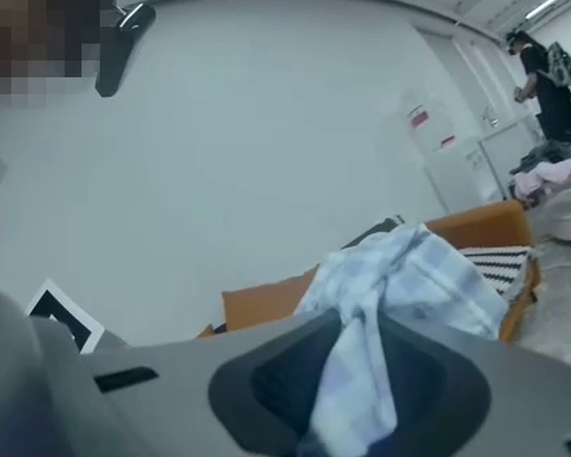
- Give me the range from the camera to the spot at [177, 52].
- Approx. 989 millimeters
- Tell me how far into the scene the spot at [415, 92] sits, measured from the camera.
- Approx. 1027 millimeters
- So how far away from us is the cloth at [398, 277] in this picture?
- Approx. 99 millimeters
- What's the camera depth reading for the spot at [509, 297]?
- Approx. 375 millimeters
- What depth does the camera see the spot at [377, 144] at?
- Approx. 1144 millimeters
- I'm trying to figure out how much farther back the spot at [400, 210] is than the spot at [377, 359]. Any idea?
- Approx. 1017 millimeters
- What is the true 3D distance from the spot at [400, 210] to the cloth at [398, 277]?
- Approx. 1186 millimeters
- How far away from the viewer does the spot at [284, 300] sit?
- Approx. 733 millimeters
